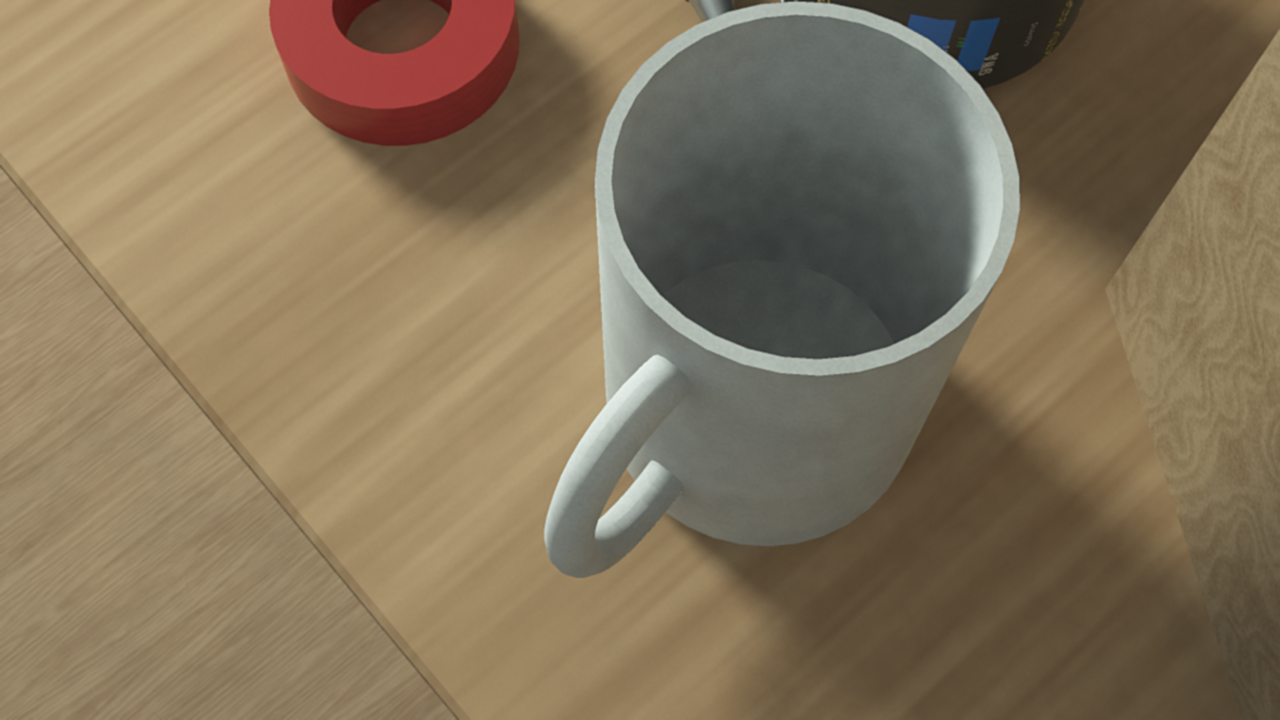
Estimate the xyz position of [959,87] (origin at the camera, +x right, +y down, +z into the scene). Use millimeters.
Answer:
(60, -52, 287)

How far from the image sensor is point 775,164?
0.35 m

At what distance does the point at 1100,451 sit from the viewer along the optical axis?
0.38 meters

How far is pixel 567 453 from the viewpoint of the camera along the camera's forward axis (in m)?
0.38

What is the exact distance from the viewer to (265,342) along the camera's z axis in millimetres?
387

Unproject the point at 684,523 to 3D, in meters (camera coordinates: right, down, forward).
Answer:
(0.011, 0.040, 0.367)

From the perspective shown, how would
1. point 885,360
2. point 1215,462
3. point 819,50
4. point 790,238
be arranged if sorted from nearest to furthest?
point 885,360 → point 819,50 → point 1215,462 → point 790,238

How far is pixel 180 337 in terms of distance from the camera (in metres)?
0.39

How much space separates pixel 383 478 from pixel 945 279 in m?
0.14

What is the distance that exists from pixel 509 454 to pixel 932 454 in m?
0.10

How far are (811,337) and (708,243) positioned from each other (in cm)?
3.6

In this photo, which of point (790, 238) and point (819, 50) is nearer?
point (819, 50)

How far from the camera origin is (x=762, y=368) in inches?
10.40

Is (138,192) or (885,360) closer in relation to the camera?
(885,360)

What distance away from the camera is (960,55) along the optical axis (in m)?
0.39

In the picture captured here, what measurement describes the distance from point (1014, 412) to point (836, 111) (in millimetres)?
102

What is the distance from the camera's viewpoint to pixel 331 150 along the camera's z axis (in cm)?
40.8

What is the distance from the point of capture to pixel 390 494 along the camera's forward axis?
371mm

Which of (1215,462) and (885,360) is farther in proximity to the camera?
(1215,462)

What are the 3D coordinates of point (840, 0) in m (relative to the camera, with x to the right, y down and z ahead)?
(0.051, -0.092, 0.388)

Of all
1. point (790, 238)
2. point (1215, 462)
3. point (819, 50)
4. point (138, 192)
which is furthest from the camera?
point (138, 192)

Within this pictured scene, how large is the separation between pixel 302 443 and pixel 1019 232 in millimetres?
193

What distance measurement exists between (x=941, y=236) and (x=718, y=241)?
69 mm
